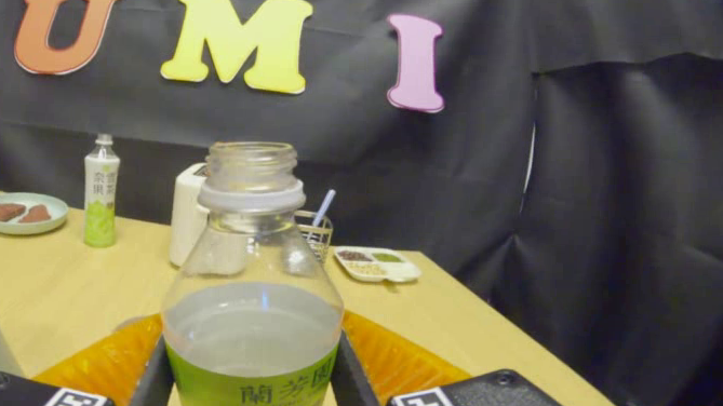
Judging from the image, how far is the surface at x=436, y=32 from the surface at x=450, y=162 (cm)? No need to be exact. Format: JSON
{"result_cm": 41}
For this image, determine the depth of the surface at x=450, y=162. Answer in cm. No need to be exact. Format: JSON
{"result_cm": 92}
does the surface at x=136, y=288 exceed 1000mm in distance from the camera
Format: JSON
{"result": false}
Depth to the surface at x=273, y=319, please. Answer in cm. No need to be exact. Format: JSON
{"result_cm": 9}
